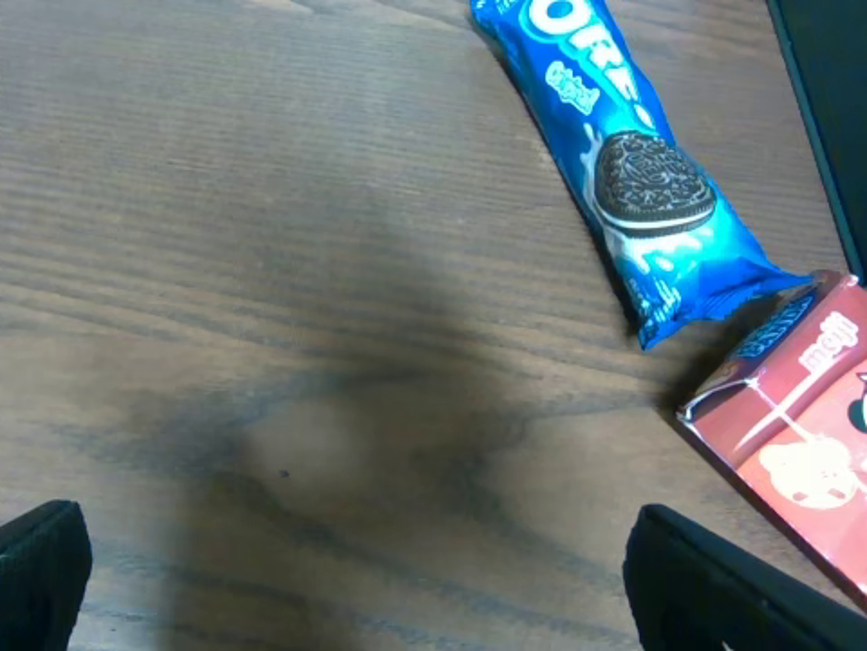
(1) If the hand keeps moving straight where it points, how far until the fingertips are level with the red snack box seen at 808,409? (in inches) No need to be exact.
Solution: 3
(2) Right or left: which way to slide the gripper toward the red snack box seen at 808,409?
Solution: right
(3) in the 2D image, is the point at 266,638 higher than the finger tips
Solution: no
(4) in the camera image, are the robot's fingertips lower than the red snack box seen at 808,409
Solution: yes
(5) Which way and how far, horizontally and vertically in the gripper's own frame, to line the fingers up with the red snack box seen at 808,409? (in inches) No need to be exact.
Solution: right: 5 and down: 1
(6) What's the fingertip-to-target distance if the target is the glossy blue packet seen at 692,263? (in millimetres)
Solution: 164
